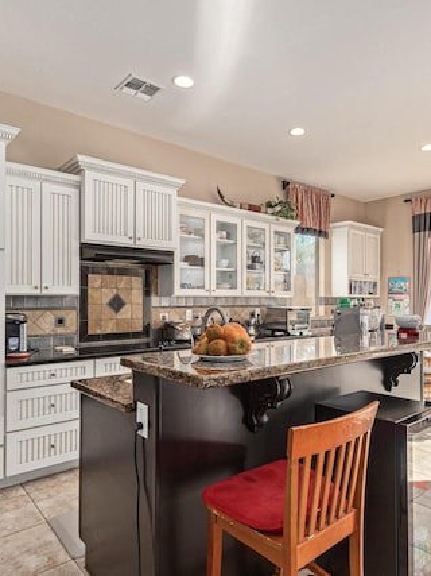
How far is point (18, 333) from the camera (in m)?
3.18
